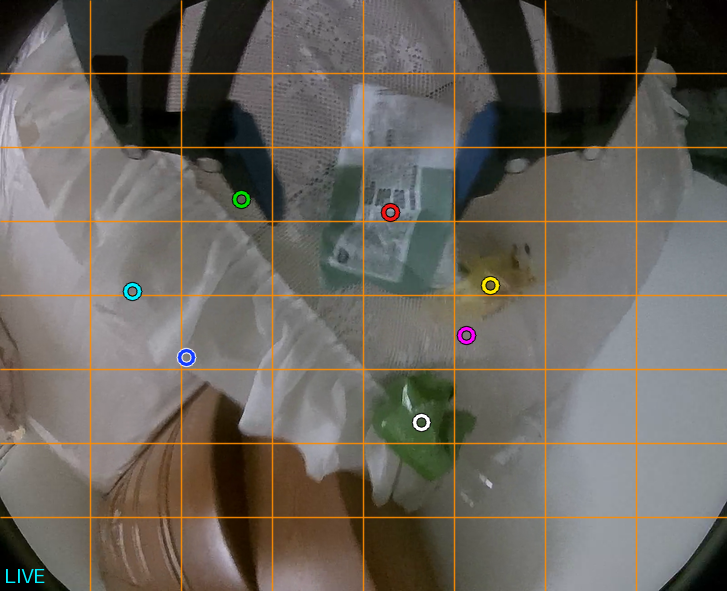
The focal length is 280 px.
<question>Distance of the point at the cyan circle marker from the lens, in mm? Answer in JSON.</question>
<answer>{"estimate_mm": 113}</answer>
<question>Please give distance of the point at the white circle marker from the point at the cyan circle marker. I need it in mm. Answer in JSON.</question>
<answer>{"estimate_mm": 184}</answer>
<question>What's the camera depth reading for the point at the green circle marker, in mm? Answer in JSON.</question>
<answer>{"estimate_mm": 118}</answer>
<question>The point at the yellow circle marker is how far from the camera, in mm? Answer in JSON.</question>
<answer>{"estimate_mm": 116}</answer>
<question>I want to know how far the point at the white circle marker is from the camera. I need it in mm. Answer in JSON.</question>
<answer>{"estimate_mm": 156}</answer>
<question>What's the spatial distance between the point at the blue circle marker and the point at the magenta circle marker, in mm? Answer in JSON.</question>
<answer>{"estimate_mm": 168}</answer>
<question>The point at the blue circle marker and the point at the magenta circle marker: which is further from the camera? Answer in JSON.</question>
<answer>{"estimate": "point at the magenta circle marker"}</answer>
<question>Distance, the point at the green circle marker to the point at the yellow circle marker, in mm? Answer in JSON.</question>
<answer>{"estimate_mm": 121}</answer>
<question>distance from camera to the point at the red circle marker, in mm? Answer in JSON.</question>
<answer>{"estimate_mm": 105}</answer>
